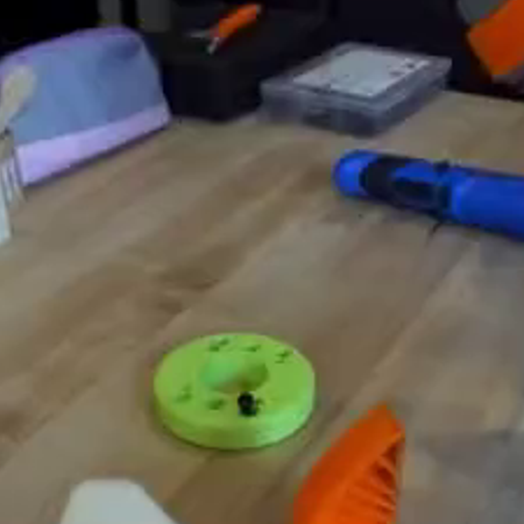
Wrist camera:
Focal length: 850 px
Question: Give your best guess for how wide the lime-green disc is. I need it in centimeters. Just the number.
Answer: 8.7

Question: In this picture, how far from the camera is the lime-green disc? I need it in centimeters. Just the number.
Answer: 48.5

